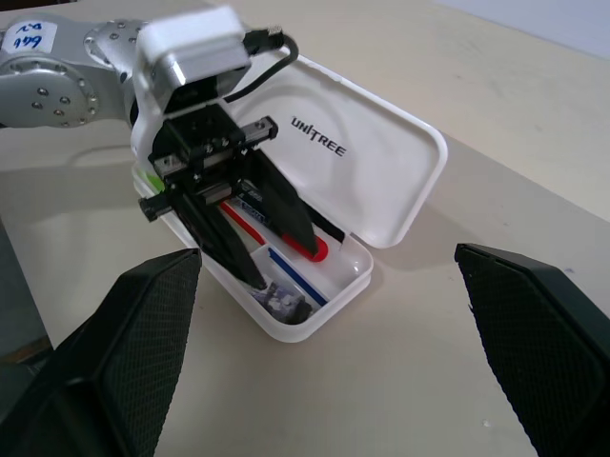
the surface at x=156, y=40 depth value: 14 centimeters
the surface at x=74, y=162 depth value: 31 centimeters
the surface at x=39, y=64 depth value: 21 centimeters
the surface at x=225, y=279 depth value: 23 centimeters
the surface at x=301, y=253 depth value: 26 centimeters
the surface at x=335, y=210 depth value: 27 centimeters
camera depth of the surface at x=560, y=116: 39 centimeters
